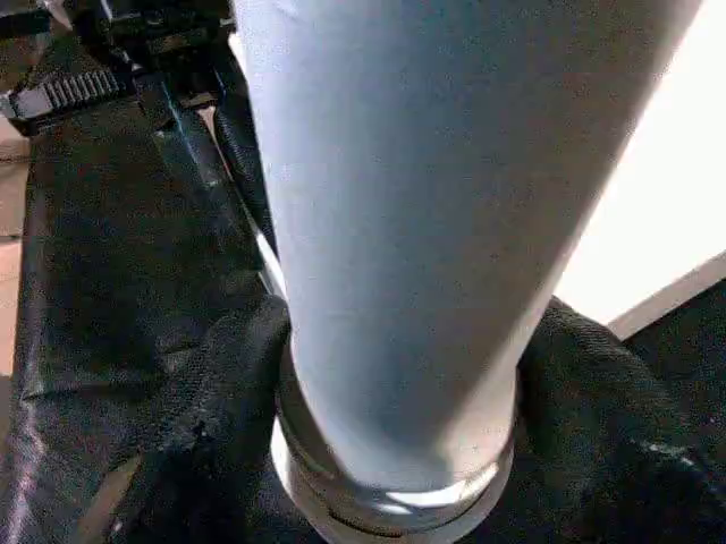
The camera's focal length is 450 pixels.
Say how far the spot at pixel (151,150) is from the leg near (419,226). Give it in mm. If it isn't there, say "missing". 243 millimeters
camera to the spot at pixel (458,524) distance pls
Give it in mm. 91 millimeters
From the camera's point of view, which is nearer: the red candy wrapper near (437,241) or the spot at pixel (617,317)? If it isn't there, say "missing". missing
